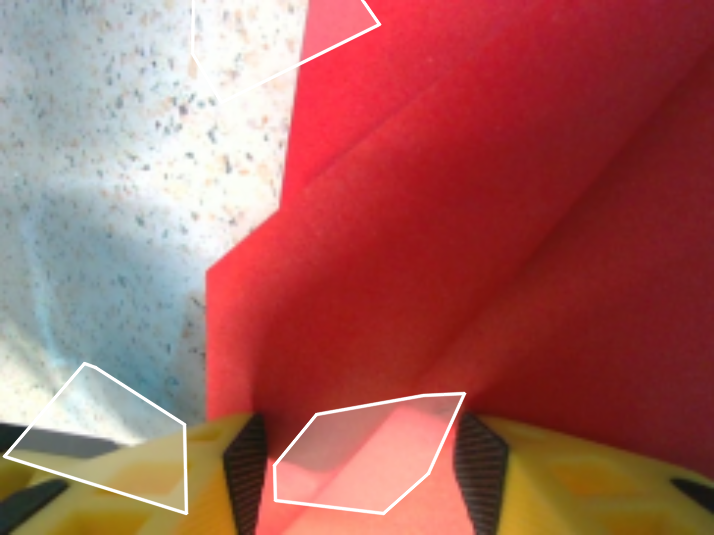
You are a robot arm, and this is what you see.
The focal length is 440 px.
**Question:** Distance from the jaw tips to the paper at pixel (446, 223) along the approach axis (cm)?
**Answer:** Roughly 0.5 cm ahead of the tips.

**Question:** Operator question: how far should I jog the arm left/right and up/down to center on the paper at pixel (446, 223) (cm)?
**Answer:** Jog 1.4 cm right and 4.6 cm up.

